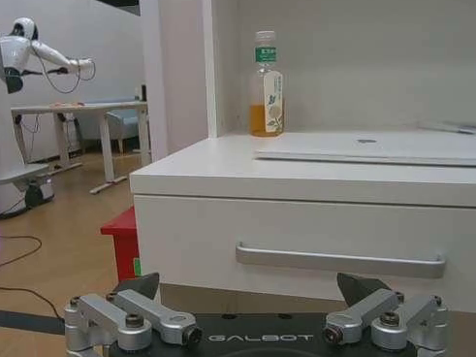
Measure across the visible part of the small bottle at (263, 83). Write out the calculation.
Real span ≈ 5.9 cm
Edge pixels: (250, 83), (282, 83)
Apparent span = 282 - 250 = 32 px
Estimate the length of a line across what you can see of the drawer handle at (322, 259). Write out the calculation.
Real span ≈ 20.4 cm
Edge pixels: (235, 254), (444, 267)
Apparent span = √((444 - 235)² + (267 - 254)²) = 209 px
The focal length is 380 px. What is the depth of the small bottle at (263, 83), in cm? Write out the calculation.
Depth = focal length × real span / apparent span = 380 × 5.9 / 32 = 70.1 cm
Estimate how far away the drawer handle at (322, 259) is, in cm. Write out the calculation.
Depth = focal length × real span / apparent span = 380 × 20.4 / 209 = 37.1 cm
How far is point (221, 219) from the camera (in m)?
0.423
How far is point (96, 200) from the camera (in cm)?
282.7
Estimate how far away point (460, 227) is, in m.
0.369
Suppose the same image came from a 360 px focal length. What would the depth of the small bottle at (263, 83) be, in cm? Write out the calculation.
Depth = focal length × real span / apparent span = 360 × 5.9 / 32 = 66.4 cm
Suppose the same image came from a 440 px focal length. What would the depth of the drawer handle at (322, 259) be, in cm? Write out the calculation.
Depth = focal length × real span / apparent span = 440 × 20.4 / 209 = 42.9 cm
